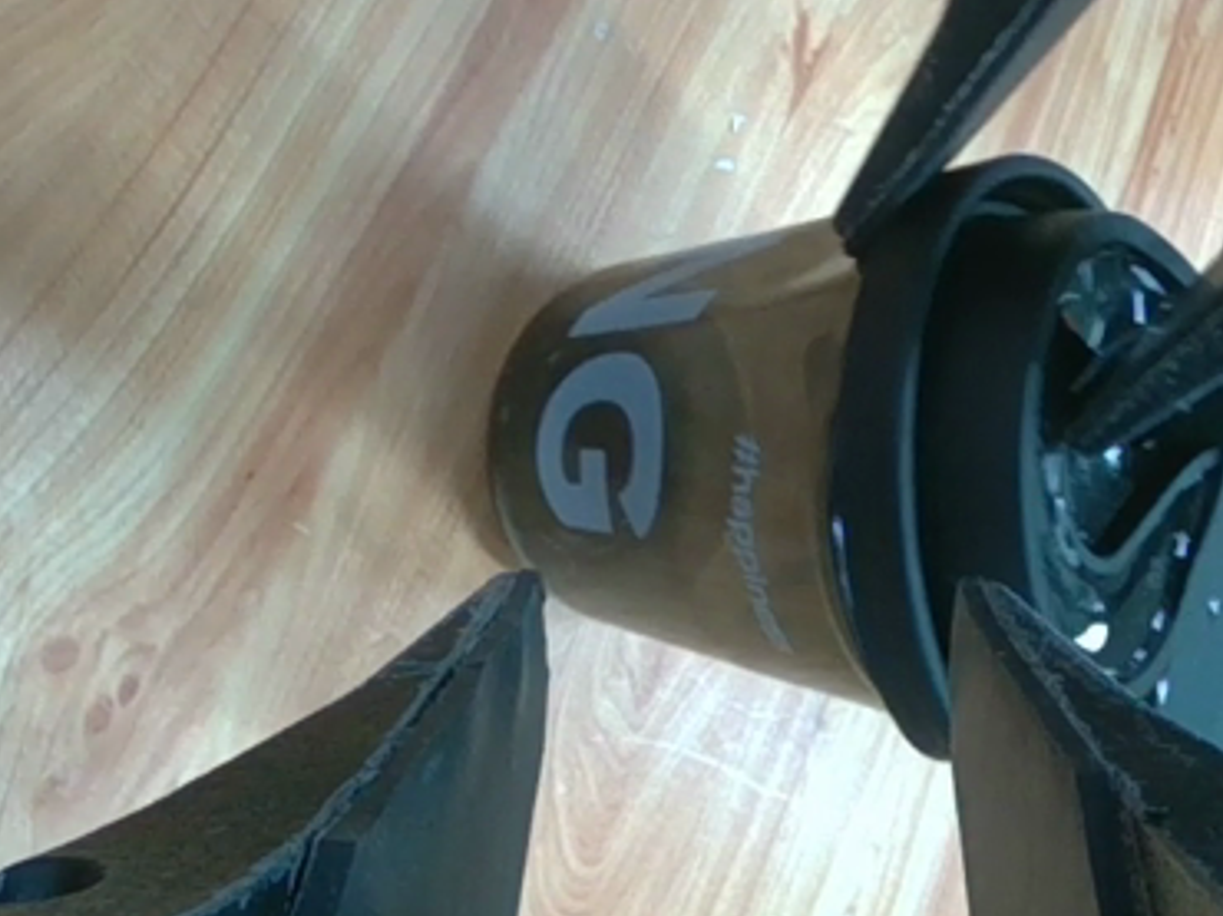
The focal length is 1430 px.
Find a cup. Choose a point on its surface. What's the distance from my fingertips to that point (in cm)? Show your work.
Where the fingertips would meet: pixel (746, 620), depth ≈ 14.9 cm
Cup: pixel (778, 461), depth ≈ 18.8 cm
Forward = object depth - fingertip depth = 18.8 - 14.9 = 3.9 cm
Right of the fingertips ≈ 0.4 cm
Down from the fingertips ≈ -1.6 cm
Total distance = √(forward² + right² + down²) = √(3.9² + 0.4² + (-1.6)²) = 4.2 cm
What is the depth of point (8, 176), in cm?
19.0
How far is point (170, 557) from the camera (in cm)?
20.9
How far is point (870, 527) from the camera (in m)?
0.175
